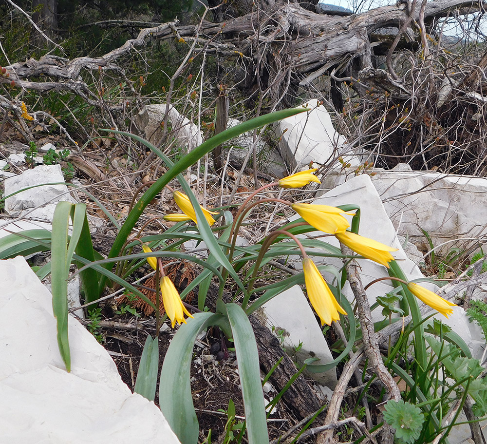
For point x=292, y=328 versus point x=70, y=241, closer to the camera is point x=70, y=241.
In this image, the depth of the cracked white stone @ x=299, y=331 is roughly 0.372 m.
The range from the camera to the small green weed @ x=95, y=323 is 0.330 m.
